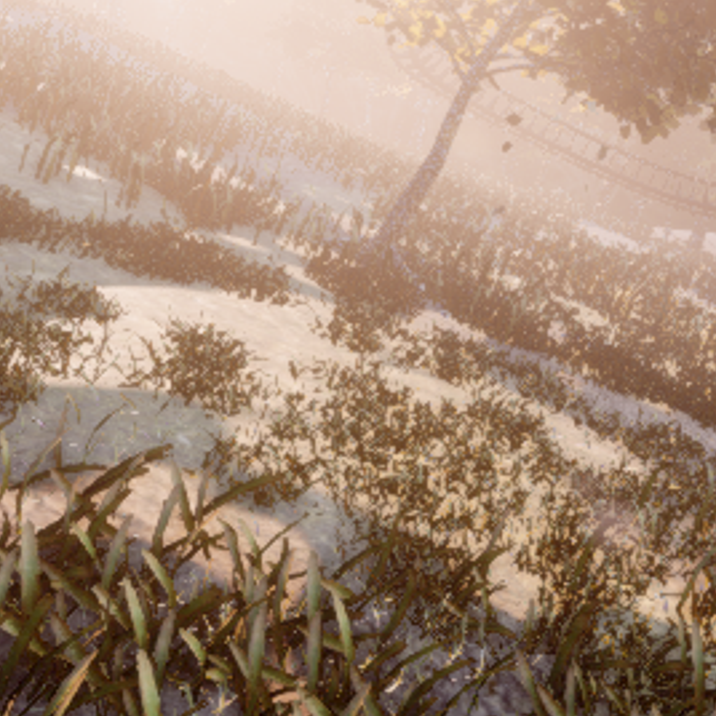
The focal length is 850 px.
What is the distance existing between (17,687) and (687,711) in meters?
4.66

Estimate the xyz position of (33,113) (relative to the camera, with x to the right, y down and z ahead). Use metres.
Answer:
(-6.57, -5.22, 19.50)

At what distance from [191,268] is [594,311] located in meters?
15.8

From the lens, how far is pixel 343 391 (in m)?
11.9

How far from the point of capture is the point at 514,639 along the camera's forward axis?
7154mm

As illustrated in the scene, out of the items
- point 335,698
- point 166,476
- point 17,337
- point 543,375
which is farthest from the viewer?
point 543,375

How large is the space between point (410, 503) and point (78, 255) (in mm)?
7477

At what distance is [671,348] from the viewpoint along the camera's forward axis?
24.2m

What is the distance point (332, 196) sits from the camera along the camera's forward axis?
27.7 metres

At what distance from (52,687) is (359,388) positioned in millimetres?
7144

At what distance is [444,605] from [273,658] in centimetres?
142

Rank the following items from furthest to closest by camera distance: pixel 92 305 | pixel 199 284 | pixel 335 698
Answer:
pixel 199 284
pixel 92 305
pixel 335 698

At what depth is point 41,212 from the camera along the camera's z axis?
48.8 feet

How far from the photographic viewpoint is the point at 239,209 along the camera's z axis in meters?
20.4

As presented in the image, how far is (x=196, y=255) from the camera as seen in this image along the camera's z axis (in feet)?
50.5

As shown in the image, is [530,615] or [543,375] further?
[543,375]

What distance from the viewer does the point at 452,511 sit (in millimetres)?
9074

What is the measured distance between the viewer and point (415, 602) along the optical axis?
7.35m

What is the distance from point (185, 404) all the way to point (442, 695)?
4801 mm

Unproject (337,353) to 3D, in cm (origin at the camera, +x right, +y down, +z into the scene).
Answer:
(-19, -9, 1368)

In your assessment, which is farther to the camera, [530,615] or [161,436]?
[161,436]

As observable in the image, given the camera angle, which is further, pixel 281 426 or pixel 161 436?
pixel 281 426

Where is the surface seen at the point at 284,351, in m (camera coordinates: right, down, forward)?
(-0.95, -0.13, 12.99)
